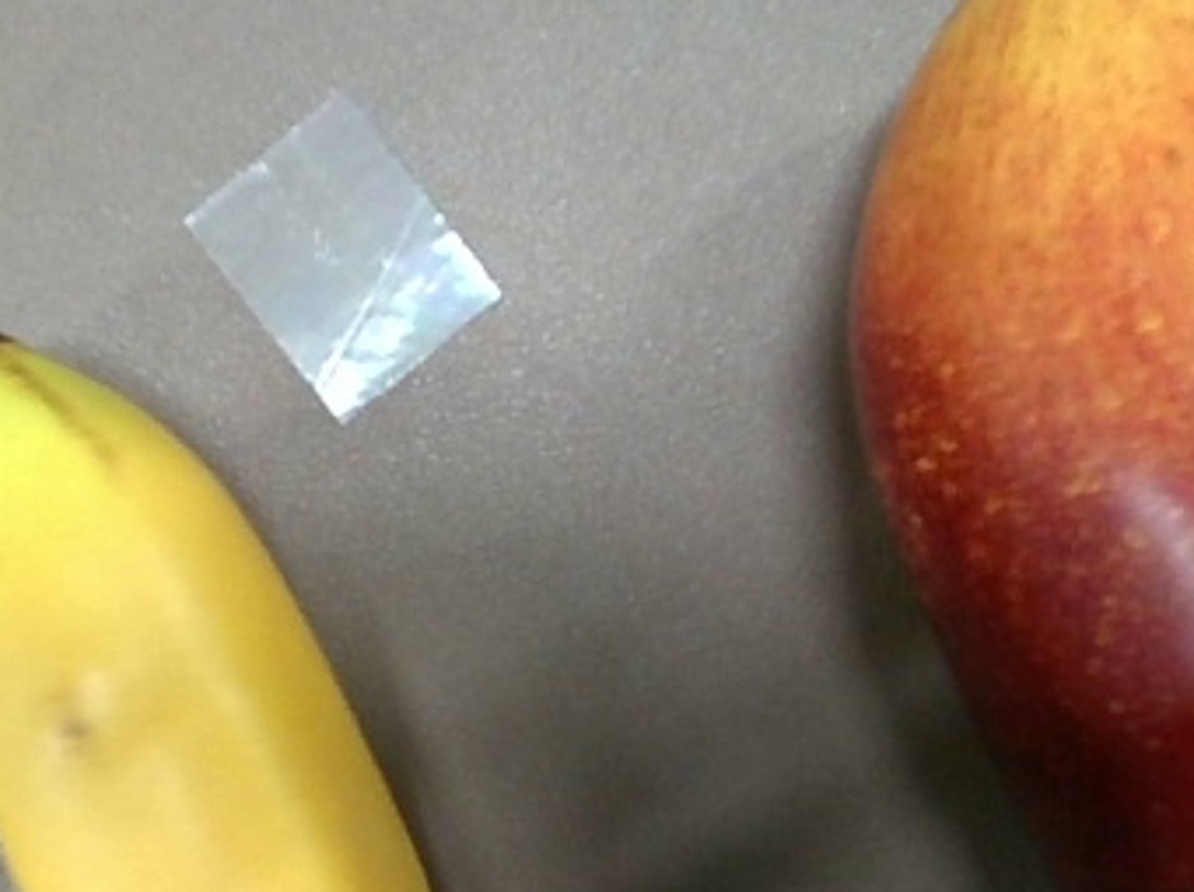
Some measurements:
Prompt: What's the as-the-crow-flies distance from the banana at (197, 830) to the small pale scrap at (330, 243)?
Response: 70 mm or so.

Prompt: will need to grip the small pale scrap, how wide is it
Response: Best guess: 23 mm.

